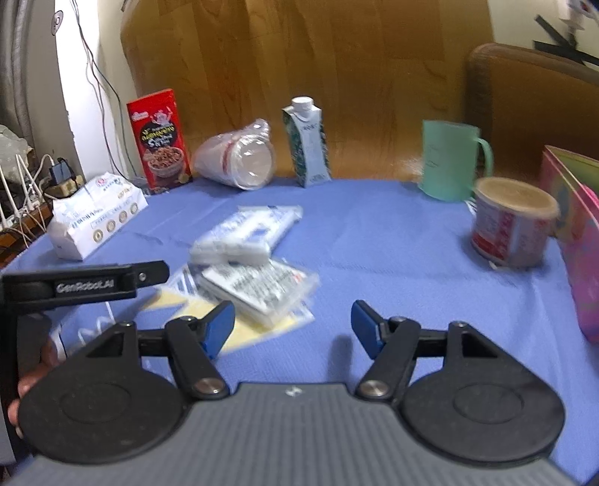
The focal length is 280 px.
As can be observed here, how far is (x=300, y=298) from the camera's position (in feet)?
0.617

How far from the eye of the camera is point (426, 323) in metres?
0.152

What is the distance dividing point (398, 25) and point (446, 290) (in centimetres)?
38.0

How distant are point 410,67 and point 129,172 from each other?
730 mm

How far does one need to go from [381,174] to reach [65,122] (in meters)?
0.753

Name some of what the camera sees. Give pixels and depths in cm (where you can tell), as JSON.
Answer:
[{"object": "big white tissue pack", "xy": [97, 217], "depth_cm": 30.4}, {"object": "green carton", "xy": [307, 142], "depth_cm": 36.8}, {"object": "can", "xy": [513, 224], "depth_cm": 16.2}, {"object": "red snack box", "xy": [159, 138], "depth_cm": 42.7}, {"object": "pink container", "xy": [577, 232]}, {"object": "green mug", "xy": [449, 160], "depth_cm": 29.0}]

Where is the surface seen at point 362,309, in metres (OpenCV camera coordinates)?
(0.030, 0.030, 0.112)

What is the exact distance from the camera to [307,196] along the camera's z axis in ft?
1.172

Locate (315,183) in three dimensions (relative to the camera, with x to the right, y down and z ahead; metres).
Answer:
(0.036, -0.079, 0.399)

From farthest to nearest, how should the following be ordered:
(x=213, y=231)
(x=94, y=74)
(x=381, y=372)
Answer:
1. (x=94, y=74)
2. (x=213, y=231)
3. (x=381, y=372)

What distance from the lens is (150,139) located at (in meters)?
0.420

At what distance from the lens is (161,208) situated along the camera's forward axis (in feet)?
1.275

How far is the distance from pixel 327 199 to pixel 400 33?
0.286 meters

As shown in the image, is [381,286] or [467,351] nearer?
[467,351]

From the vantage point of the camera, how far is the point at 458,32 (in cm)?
26.8

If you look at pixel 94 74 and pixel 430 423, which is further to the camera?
pixel 94 74

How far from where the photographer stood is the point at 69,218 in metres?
0.279

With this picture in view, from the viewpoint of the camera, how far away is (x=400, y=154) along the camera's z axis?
1.340ft
